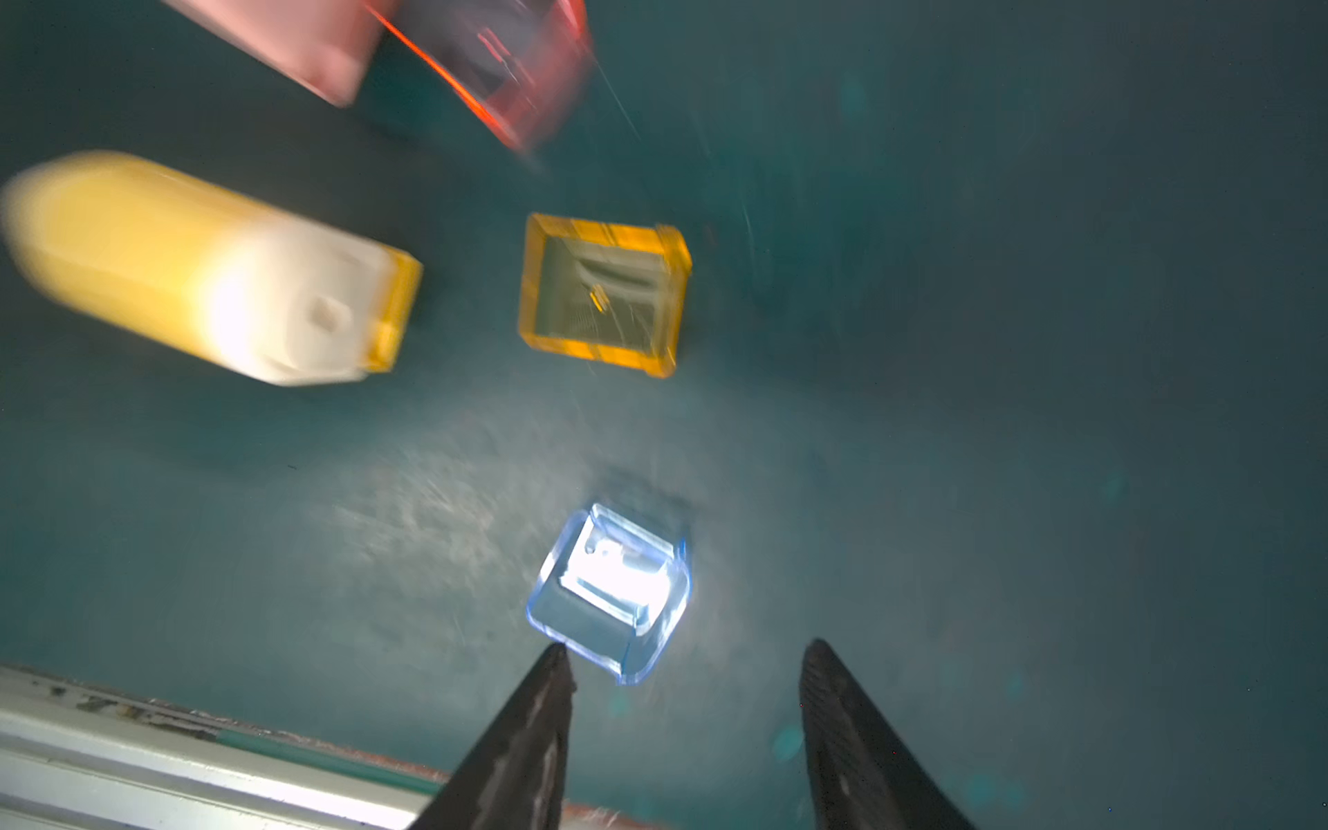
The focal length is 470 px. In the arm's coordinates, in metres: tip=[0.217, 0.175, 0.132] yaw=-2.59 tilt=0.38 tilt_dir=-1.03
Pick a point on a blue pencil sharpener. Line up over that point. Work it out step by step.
Blue pencil sharpener: pixel (611, 595)
Spot straight below the gripper: (678, 498)
Offset right in the image ≈ -0.032 m
Offset up in the image ≈ -0.044 m
Image right, in the arm's axes = (cos(yaw), sin(yaw)) = (cos(-2.59), sin(-2.59)) = (-0.852, -0.524)
Image up, in the arm's axes = (-sin(yaw), cos(yaw)) = (0.524, -0.852)
Move = offset right * image right + offset up * image up = -0.032 * (-0.852, -0.524) + (-0.044) * (0.524, -0.852) = (0.004, 0.054) m
Goal = tip + move = (0.217, 0.175) + (0.004, 0.054) = (0.221, 0.229) m
Length of the move = sqrt(0.004^2 + 0.054^2) = 0.054 m
Lined up already (within 0.02 m)? 0.054 >= 0.02, so no
